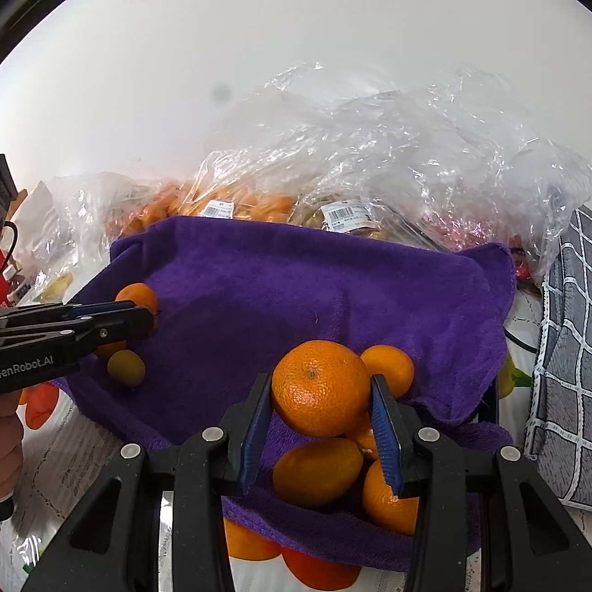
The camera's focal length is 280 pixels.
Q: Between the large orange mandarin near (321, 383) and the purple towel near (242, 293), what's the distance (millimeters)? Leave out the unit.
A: 152
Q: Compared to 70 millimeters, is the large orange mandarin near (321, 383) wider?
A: no
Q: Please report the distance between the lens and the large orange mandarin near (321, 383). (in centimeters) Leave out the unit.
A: 10.0
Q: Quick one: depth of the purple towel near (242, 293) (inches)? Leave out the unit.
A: 9.1
